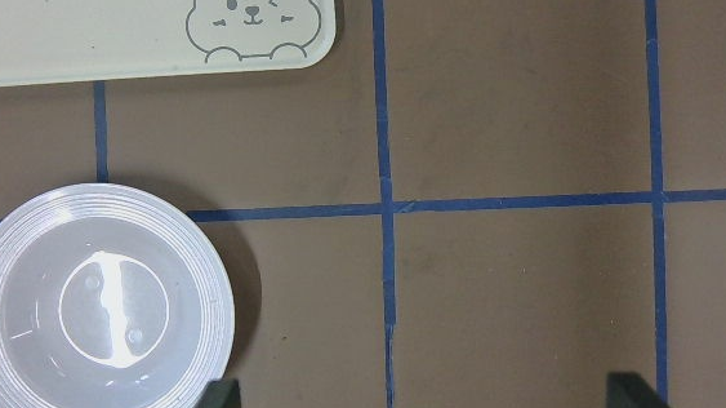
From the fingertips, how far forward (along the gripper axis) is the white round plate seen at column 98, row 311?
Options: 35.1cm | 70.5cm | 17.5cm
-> 35.1cm
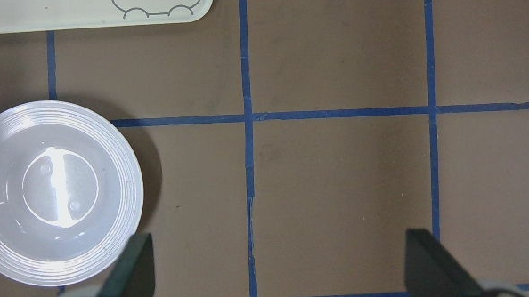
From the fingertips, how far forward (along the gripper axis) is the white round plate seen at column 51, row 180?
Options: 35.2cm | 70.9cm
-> 35.2cm
